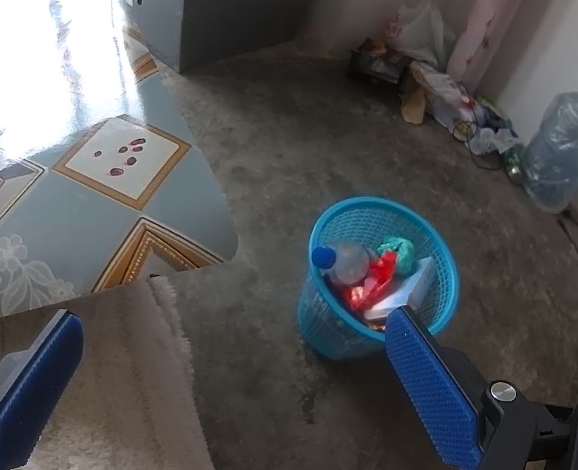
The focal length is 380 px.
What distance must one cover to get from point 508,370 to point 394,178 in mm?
577

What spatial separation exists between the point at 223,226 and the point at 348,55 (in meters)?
1.333

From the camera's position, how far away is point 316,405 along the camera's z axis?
1.992 ft

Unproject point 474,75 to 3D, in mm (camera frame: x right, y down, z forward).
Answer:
(749, -603, 1262)

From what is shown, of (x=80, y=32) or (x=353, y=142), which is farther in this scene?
(x=353, y=142)

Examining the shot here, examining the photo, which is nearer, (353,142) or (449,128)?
(353,142)

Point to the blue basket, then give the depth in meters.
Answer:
(379,274), 0.541 meters

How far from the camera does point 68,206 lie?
185 millimetres

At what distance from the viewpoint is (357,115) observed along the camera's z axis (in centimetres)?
112.1

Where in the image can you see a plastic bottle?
(339, 260)

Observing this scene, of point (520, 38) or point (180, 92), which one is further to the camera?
point (520, 38)

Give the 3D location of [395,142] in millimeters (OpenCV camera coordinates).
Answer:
(328, -272, 1088)

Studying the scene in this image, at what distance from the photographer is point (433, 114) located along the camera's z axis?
122.0 cm

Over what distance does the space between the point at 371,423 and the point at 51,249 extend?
61.6 centimetres

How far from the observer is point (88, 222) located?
0.601ft

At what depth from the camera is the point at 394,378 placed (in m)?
0.667

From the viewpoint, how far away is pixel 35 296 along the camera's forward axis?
152 mm

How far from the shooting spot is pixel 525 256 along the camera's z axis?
3.139 feet

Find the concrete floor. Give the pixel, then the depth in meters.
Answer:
(348,127), 1.069 meters

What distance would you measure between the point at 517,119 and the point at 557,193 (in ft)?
1.325
